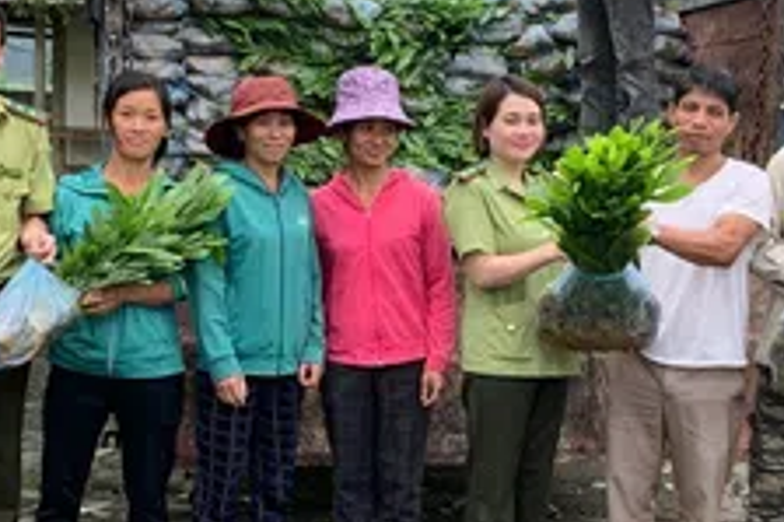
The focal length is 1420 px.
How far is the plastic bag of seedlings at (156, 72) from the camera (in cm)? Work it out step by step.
Edges: (133, 67), (185, 74)
True span ≈ 20.6 cm
Span in pixels = √((185 - 133)² + (74 - 67)²) = 52 px
Depth = focal length · true span / span in pixels = 1420 · 20.6 / 52 = 562.5 cm
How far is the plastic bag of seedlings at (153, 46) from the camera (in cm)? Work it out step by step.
Edges: (129, 43), (184, 50)
True span ≈ 21.4 cm
Span in pixels = √((184 - 129)² + (50 - 43)²) = 55 px
Depth = focal length · true span / span in pixels = 1420 · 21.4 / 55 = 552.5 cm
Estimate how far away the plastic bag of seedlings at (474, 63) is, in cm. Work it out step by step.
Edges: (450, 65), (507, 65)
True span ≈ 23.7 cm
Span in pixels = 507 - 450 = 57 px
Depth = focal length · true span / span in pixels = 1420 · 23.7 / 57 = 590.4 cm
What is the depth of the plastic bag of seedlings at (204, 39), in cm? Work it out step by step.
Edges: (179, 39), (227, 40)
True span ≈ 19.1 cm
Span in pixels = √((227 - 179)² + (40 - 39)²) = 48 px
Depth = focal length · true span / span in pixels = 1420 · 19.1 / 48 = 565.0 cm
